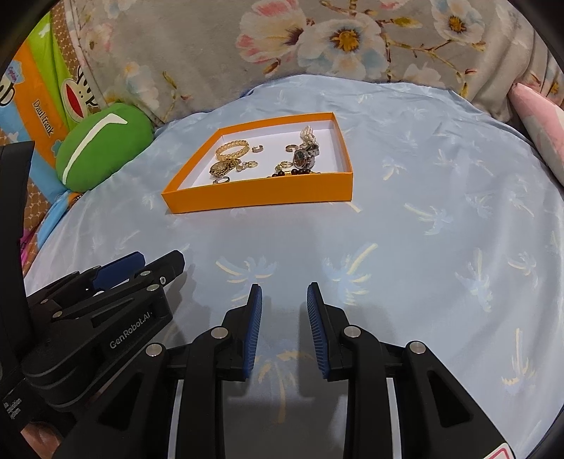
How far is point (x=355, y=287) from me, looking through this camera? It's about 0.139 metres away.
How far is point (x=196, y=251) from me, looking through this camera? It's about 0.190 metres away.
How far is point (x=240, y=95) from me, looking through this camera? It's about 0.501 metres away.
